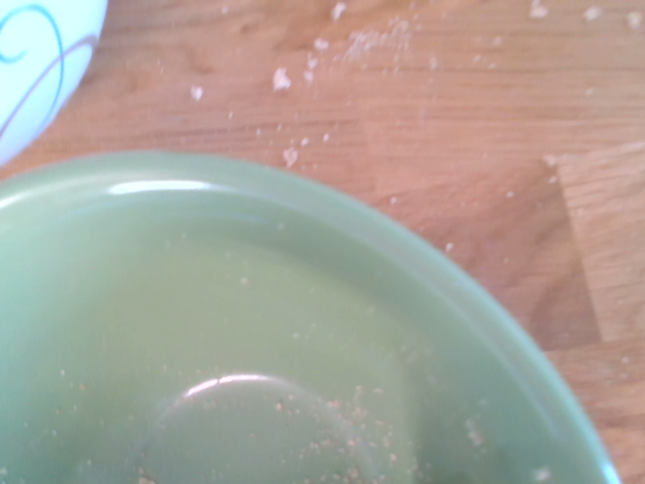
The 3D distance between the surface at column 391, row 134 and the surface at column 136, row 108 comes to 0.081 m.
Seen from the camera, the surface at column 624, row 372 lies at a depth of 0.158 m.
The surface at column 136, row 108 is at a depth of 0.195 m.
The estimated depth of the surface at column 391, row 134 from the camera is 0.179 m.
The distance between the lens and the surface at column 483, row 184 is 0.172 m.
